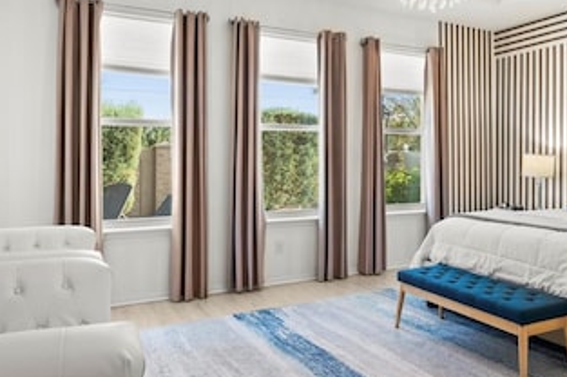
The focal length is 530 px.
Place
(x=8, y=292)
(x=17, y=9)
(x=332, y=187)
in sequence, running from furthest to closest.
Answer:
1. (x=332, y=187)
2. (x=17, y=9)
3. (x=8, y=292)

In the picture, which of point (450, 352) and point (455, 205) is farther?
point (455, 205)

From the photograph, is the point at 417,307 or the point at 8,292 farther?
the point at 417,307

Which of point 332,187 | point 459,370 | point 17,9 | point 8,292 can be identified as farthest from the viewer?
point 332,187

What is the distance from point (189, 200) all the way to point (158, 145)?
1.88ft

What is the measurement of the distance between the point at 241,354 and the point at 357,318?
3.33ft

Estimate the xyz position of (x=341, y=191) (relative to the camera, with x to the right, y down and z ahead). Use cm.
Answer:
(59, 2, 519)

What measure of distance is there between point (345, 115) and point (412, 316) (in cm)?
214

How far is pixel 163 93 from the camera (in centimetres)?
469

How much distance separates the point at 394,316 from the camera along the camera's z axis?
3935mm

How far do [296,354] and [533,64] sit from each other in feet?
14.3

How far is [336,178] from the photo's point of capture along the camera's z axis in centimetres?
517

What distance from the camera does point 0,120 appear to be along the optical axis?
4.09m

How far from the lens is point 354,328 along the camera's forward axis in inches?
145

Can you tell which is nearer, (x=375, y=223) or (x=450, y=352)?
(x=450, y=352)

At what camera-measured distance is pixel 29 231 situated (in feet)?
10.3

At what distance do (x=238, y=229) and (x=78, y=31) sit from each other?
203cm

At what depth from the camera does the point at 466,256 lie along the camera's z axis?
3551 mm

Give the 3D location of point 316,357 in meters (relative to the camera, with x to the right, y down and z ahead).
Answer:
(0.21, 1.01, 3.20)

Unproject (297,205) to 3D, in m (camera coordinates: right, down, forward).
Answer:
(0.17, 0.17, 5.31)

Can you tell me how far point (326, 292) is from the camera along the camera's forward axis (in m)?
4.72

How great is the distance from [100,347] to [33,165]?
3.30 m

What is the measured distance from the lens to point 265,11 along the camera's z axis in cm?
495
